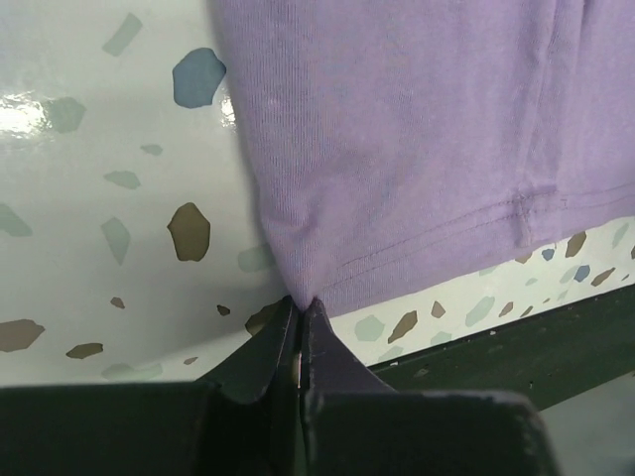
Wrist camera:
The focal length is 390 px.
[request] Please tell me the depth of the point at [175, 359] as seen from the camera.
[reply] Approximately 14.2 cm.
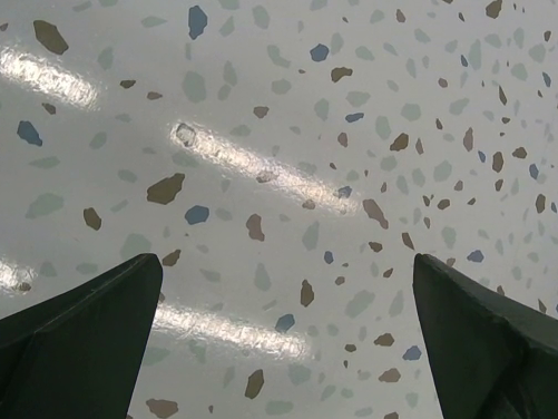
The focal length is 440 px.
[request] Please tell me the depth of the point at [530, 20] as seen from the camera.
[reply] Approximately 38.6 cm.
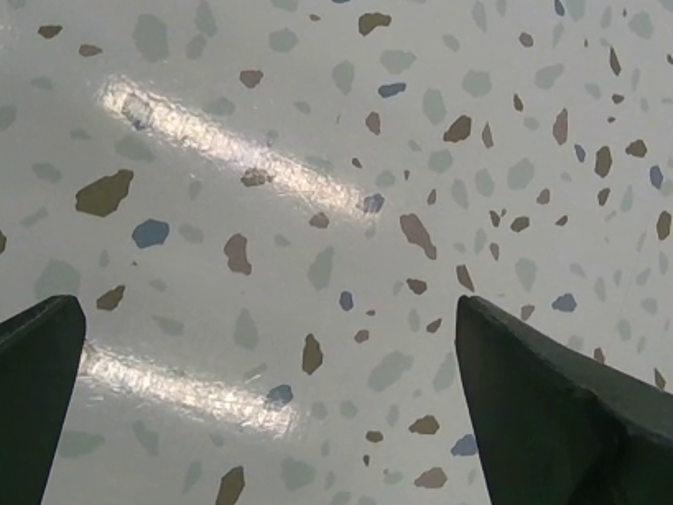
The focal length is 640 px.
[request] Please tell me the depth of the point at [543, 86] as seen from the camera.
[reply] Approximately 36.2 cm.
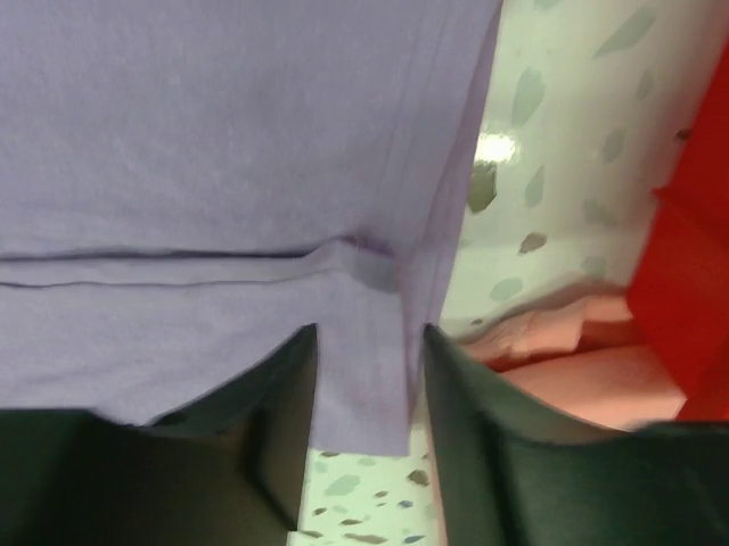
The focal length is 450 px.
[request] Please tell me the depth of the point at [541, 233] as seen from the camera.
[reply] Approximately 17.3 cm.
